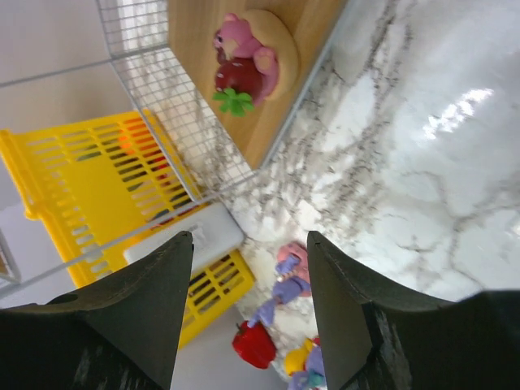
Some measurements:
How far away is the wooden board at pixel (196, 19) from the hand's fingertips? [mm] 243 millimeters
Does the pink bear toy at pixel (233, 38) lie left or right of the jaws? left
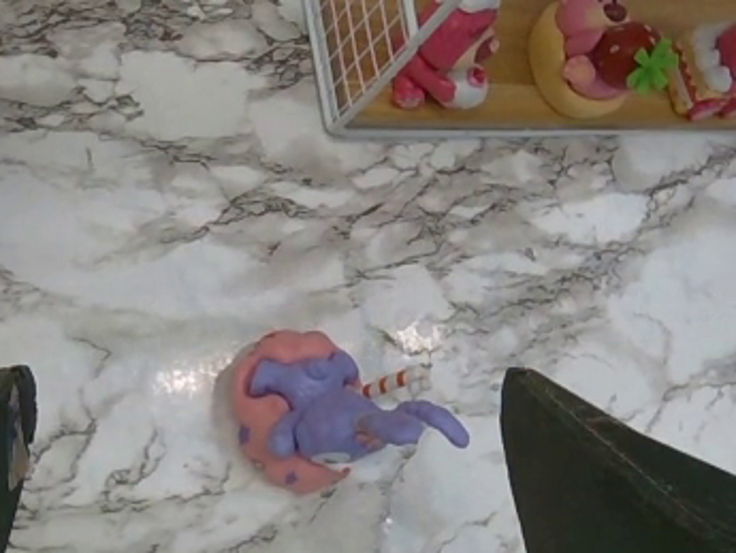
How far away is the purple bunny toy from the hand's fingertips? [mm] 147 millimeters
